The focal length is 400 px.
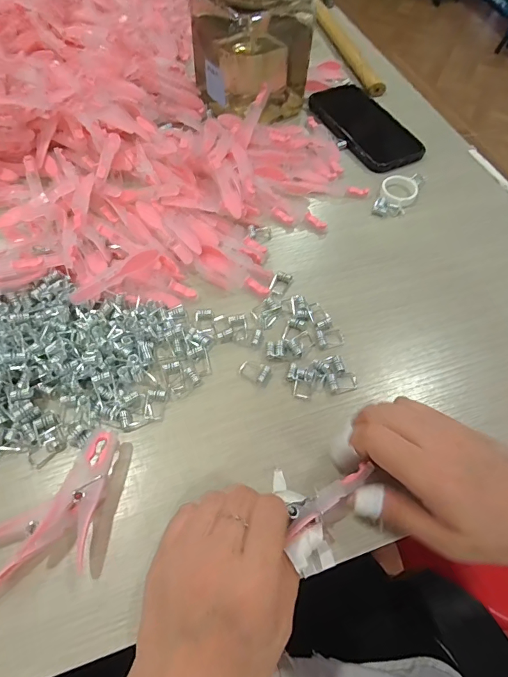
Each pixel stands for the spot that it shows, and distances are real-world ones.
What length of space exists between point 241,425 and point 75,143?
13.28 inches

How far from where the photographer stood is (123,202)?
38.6 centimetres

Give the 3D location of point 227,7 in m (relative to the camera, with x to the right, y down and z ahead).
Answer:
(-0.027, -0.334, 0.406)

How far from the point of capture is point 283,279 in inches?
13.99

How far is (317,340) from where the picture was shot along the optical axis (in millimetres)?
324

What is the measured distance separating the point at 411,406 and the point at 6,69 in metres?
0.533

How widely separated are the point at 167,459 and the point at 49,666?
4.88 inches

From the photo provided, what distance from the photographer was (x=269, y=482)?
0.268 m

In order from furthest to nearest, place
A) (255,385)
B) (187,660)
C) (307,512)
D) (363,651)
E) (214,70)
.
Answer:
(214,70) → (363,651) → (255,385) → (307,512) → (187,660)

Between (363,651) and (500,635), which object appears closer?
(500,635)

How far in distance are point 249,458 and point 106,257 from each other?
8.19 inches

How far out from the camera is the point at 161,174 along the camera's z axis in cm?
39.8

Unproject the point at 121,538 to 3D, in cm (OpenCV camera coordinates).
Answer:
(-8.3, 12.5, 25.1)

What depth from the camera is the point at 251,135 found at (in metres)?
0.437

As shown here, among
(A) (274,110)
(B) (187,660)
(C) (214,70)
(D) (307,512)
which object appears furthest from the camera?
(A) (274,110)

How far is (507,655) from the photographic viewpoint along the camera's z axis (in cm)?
31.7

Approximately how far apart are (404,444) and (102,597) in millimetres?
196

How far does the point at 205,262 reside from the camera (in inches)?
14.07

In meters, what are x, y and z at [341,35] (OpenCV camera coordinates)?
(0.126, -0.433, 0.573)

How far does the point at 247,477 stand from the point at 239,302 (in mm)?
144

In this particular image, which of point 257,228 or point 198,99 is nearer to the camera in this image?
point 257,228

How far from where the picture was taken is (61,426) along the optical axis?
282 mm
